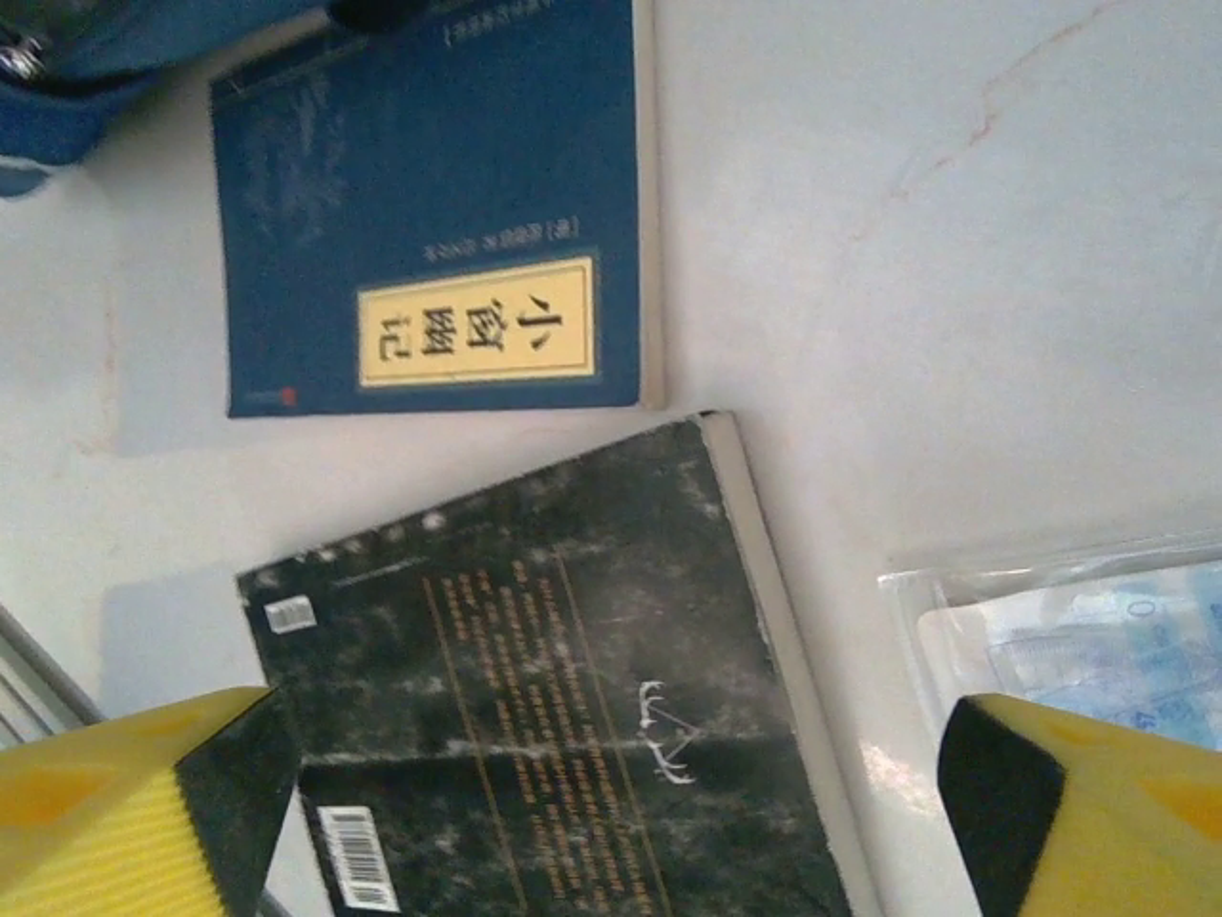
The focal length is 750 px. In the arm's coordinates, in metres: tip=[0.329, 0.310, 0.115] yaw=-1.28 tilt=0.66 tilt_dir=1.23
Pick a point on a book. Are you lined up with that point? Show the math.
Book: pixel (440, 186)
Where the gripper would land if lowered straight down: (839, 568)
Error right in the picture ≈ -0.116 m
Error up in the picture ≈ 0.101 m
Picture right, in the arm's axes = (cos(yaw), sin(yaw)) = (cos(-1.28), sin(-1.28)) = (0.287, -0.958)
Picture up, in the arm's axes = (-sin(yaw), cos(yaw)) = (0.958, 0.287)
Move = error right × picture right + error up × picture up = -0.116 × (0.287, -0.958) + 0.101 × (0.958, 0.287) = (0.063, 0.140) m
Goal = tip + move = (0.329, 0.310) + (0.063, 0.140) = (0.392, 0.450) m
Length of the move = √(0.063² + 0.140²) = 0.154 m
Lined up (within 0.02 m)? 0.154 ≥ 0.02, so no
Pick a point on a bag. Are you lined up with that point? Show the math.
Bag: pixel (79, 58)
Where the gripper would land if lowered straight down: (839, 568)
Error right in the picture ≈ -0.245 m
Error up in the picture ≈ 0.154 m
Picture right, in the arm's axes = (cos(yaw), sin(yaw)) = (cos(-1.28), sin(-1.28)) = (0.287, -0.958)
Picture up, in the arm's axes = (-sin(yaw), cos(yaw)) = (0.958, 0.287)
Move = error right × picture right + error up × picture up = -0.245 × (0.287, -0.958) + 0.154 × (0.958, 0.287) = (0.077, 0.279) m
Goal = tip + move = (0.329, 0.310) + (0.077, 0.279) = (0.406, 0.589) m
Length of the move = √(0.077² + 0.279²) = 0.289 m
Lined up (within 0.02 m)? 0.289 ≥ 0.02, so no
